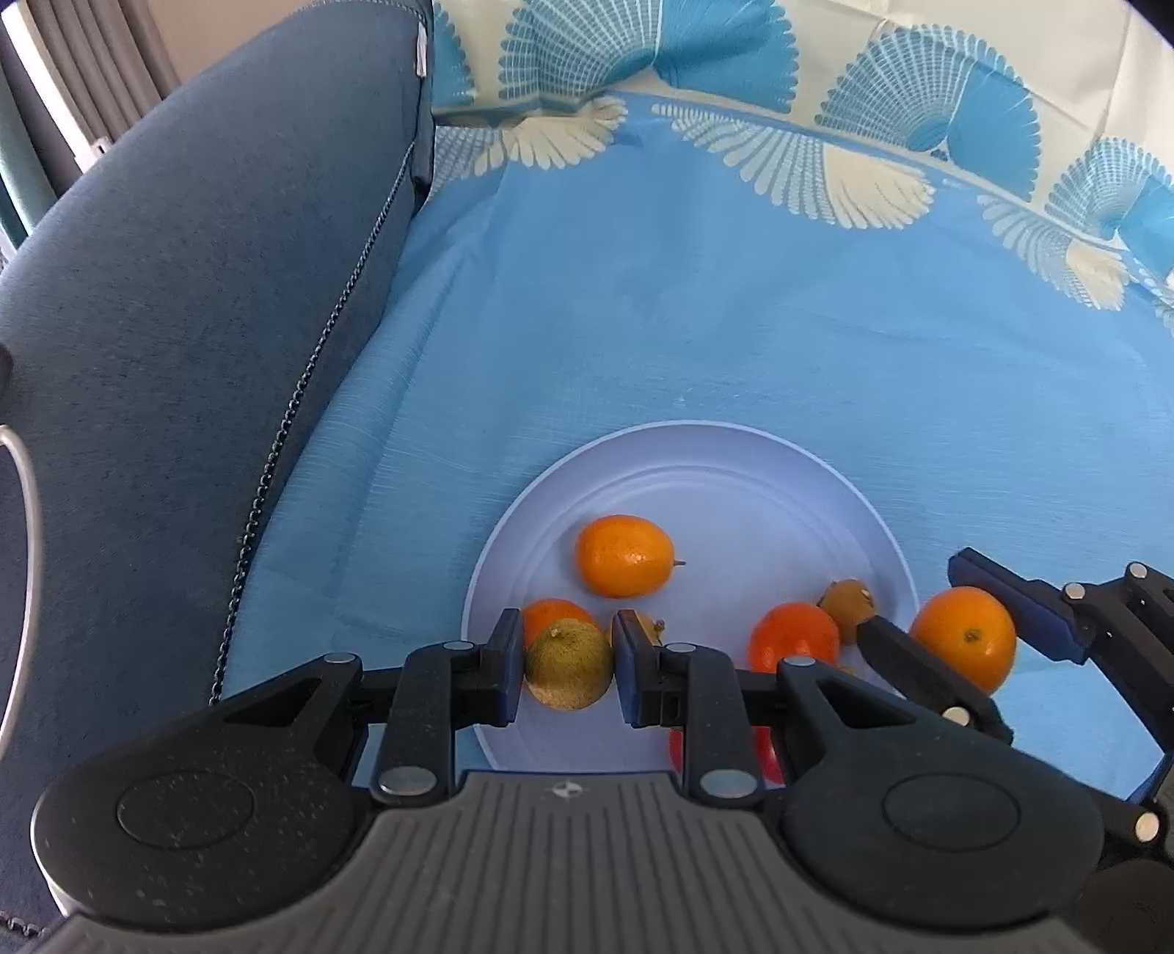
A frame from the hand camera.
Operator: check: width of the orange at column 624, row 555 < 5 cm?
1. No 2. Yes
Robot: 2. Yes
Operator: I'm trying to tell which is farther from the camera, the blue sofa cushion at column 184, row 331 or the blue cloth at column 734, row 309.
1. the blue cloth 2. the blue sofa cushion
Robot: 1. the blue cloth
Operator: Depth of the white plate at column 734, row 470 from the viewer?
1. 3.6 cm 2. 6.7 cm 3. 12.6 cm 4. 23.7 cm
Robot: 4. 23.7 cm
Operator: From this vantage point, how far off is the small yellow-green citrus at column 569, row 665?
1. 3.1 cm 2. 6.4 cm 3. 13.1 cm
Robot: 3. 13.1 cm
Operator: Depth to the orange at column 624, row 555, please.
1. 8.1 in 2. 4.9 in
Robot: 1. 8.1 in
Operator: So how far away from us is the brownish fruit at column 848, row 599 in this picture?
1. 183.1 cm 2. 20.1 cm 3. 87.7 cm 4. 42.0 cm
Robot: 2. 20.1 cm
